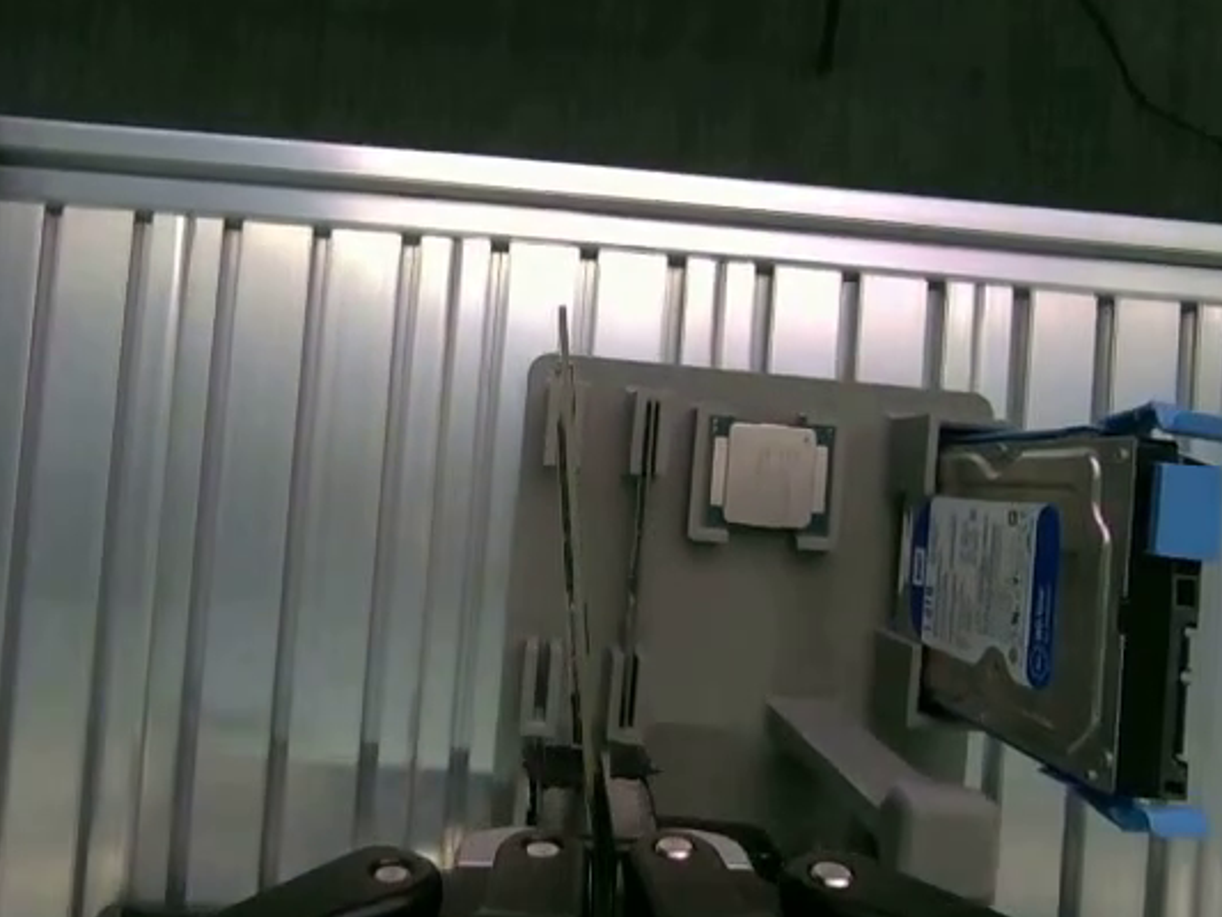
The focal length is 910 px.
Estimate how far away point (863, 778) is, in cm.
29.3
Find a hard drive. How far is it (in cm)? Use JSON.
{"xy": [1053, 617], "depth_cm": 28.1}
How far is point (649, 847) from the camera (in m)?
0.110
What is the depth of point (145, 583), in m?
0.393
